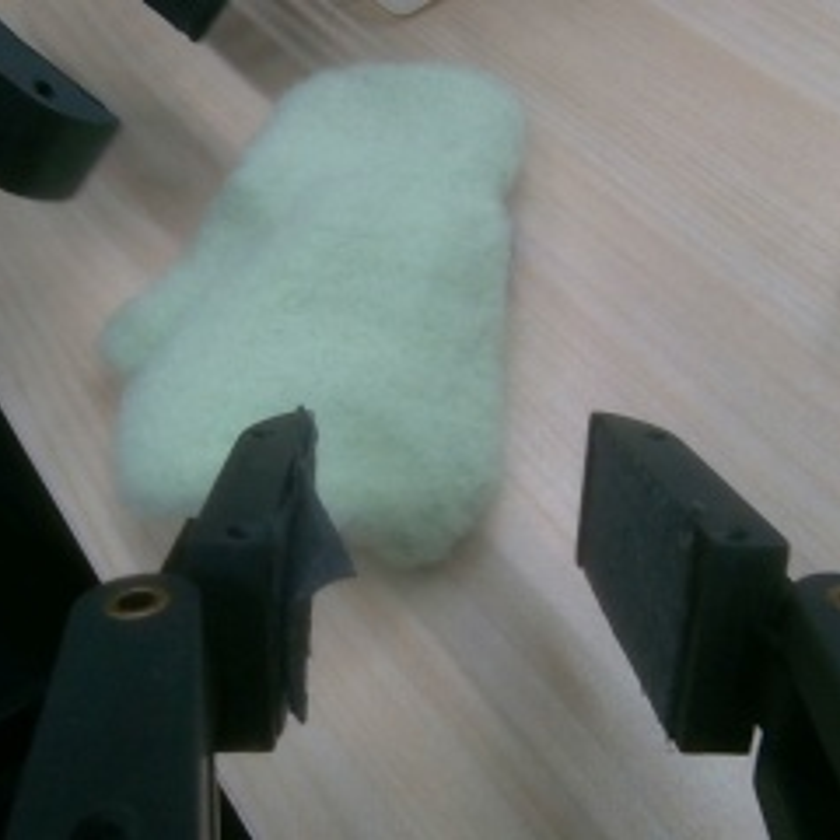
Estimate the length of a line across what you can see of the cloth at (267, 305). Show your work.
Real size ≈ 7.9 cm
Endpoints: (133, 298), (510, 320)
Apparent size = √((510 - 133)² + (320 - 298)²) = 378 px
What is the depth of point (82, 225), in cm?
18.7
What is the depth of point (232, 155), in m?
0.192
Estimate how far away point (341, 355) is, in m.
0.132
